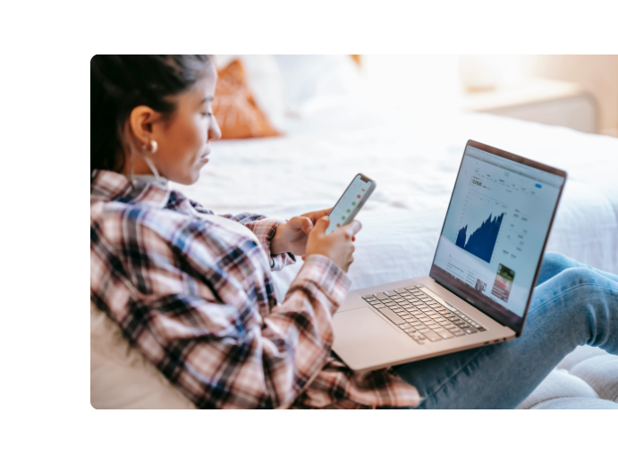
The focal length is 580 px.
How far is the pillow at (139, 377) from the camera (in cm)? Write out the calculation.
Edge pixels: (90, 303), (195, 409)
True size ≈ 18.8 cm
Size in the image = √((195 - 90)² + (409 - 303)²) = 149 px
Distance from the camera = focal length × true size / size in the image = 580 × 18.8 / 149 = 73.2 cm
